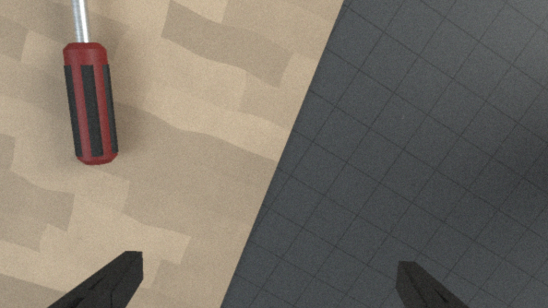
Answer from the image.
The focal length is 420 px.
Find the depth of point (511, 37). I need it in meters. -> Estimated at 0.215 m.
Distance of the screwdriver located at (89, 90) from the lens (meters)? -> Depth: 0.194 m.
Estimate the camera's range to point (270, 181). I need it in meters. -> Looks like 0.227 m.
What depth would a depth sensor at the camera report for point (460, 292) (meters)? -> That's 0.248 m.
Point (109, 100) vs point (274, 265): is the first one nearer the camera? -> Yes.
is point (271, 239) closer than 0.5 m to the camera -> Yes.
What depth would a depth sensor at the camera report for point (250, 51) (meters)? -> Estimated at 0.211 m.
